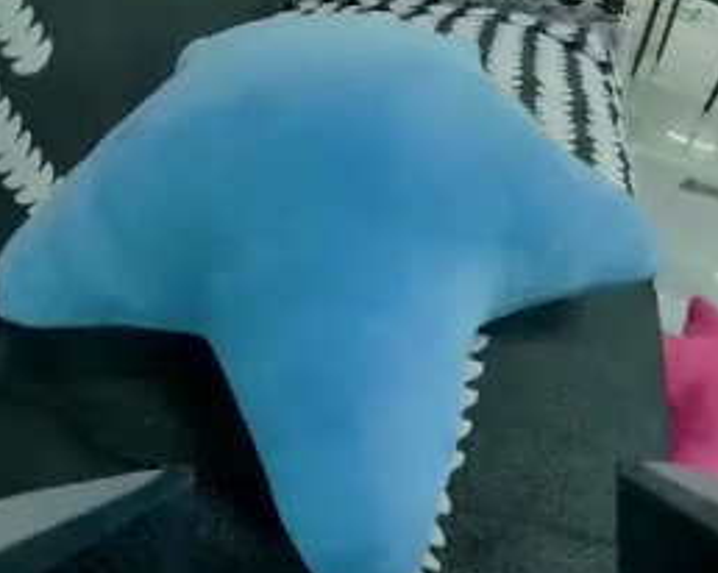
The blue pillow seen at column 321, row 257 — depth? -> The blue pillow seen at column 321, row 257 sits about 148 millimeters away.
